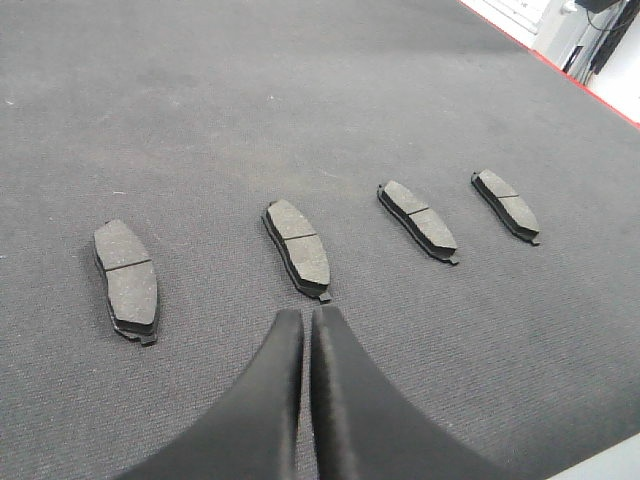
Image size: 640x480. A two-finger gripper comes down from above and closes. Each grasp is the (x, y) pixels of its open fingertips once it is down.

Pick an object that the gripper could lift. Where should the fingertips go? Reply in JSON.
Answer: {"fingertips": [[378, 217], [449, 221]]}

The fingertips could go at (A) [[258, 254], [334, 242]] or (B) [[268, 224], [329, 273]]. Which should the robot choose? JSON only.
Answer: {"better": "A", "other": "finger_hits_object"}

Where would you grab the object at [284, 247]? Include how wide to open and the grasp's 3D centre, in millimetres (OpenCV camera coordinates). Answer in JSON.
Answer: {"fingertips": [[267, 252], [326, 243]], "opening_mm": 56, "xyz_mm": [-9, 25, 421]}

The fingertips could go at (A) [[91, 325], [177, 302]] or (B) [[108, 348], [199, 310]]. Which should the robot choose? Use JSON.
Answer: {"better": "A", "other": "slips"}

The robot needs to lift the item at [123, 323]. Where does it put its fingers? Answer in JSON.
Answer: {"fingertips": [[86, 287], [166, 269]]}

